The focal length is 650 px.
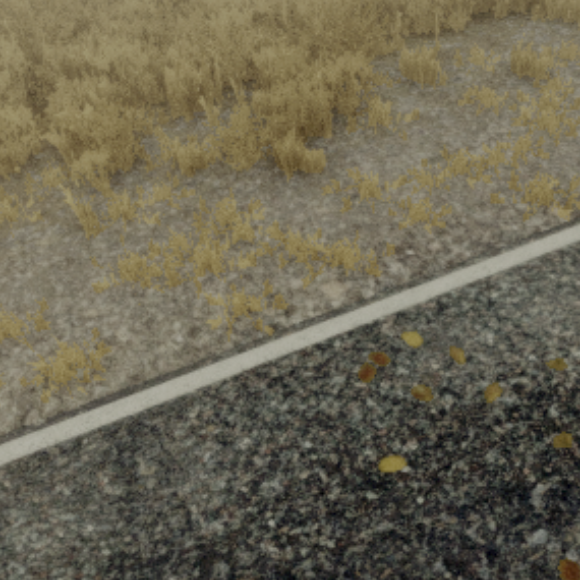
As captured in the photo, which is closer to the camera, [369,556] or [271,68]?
[369,556]

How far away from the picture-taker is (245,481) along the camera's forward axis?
3455 mm

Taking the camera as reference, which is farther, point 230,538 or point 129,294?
point 129,294

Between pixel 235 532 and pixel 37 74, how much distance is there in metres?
5.90

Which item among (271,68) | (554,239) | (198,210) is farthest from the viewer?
(271,68)

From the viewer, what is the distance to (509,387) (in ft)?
12.3

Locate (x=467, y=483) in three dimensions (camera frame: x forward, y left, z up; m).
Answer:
(3.26, -0.95, -1.03)

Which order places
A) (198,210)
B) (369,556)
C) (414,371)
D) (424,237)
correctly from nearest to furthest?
1. (369,556)
2. (414,371)
3. (424,237)
4. (198,210)

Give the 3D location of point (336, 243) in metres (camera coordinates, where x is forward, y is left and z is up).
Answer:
(4.87, -0.36, 0.30)

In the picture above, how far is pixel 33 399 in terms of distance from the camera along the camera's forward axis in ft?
14.1

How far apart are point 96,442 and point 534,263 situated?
125 inches

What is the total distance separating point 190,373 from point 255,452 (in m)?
0.82

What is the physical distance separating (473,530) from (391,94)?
16.3ft

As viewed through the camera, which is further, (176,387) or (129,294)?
(129,294)

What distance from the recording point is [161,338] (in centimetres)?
463

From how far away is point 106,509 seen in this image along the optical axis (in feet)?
11.2

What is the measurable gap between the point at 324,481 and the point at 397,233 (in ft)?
8.18

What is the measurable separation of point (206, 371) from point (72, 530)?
126 cm

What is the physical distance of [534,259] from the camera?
4.67 m

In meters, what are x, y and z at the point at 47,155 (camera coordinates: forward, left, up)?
(6.63, 2.15, 1.12)

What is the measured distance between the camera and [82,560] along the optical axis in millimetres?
3200

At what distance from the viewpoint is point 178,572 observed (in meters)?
3.07

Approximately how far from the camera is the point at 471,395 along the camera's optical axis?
3.73 m
